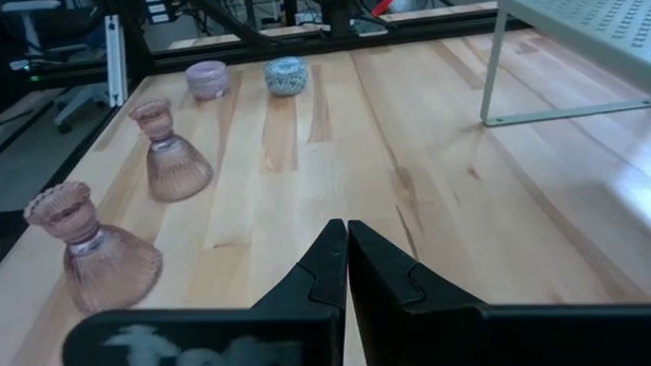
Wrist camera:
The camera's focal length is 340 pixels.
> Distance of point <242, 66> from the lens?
602 millimetres
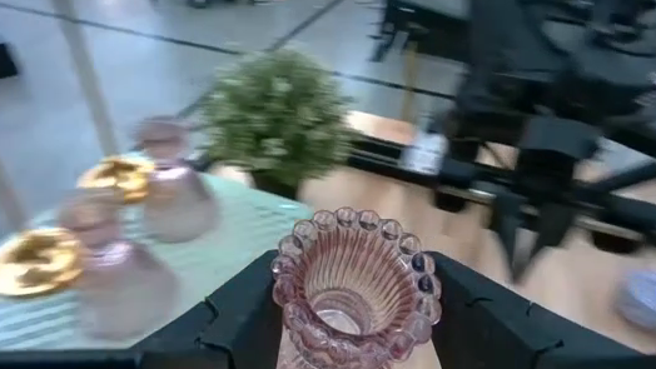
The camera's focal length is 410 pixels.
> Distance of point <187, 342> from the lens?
59 millimetres
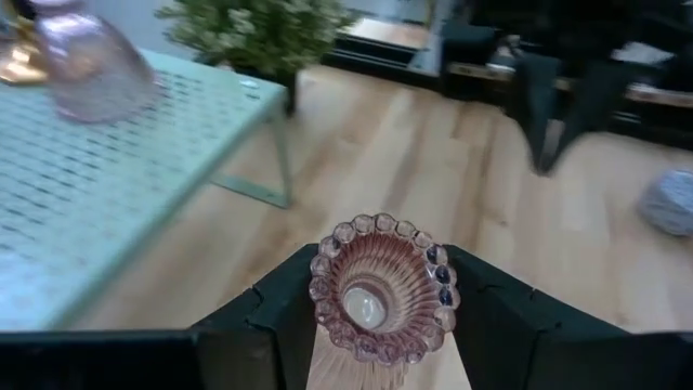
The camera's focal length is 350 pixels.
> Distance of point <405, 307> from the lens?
99 millimetres
